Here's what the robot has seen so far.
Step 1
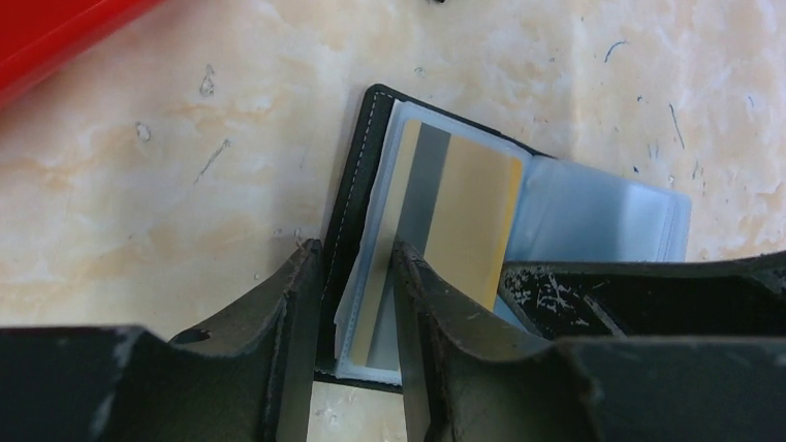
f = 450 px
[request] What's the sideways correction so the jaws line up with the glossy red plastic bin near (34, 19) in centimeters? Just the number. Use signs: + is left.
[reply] 7.0
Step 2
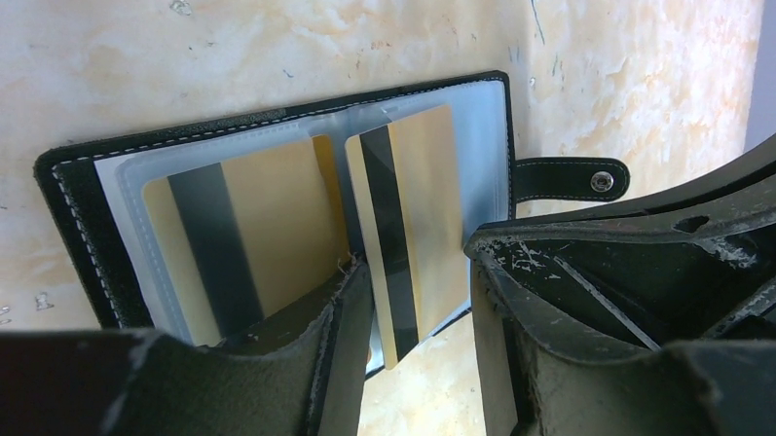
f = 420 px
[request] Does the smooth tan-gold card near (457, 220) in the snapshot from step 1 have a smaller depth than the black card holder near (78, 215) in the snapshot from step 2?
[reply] No.
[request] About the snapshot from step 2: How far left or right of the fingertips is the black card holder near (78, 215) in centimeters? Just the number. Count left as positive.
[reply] 7.9
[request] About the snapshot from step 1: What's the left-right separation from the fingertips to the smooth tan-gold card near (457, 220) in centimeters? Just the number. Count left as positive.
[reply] -3.7
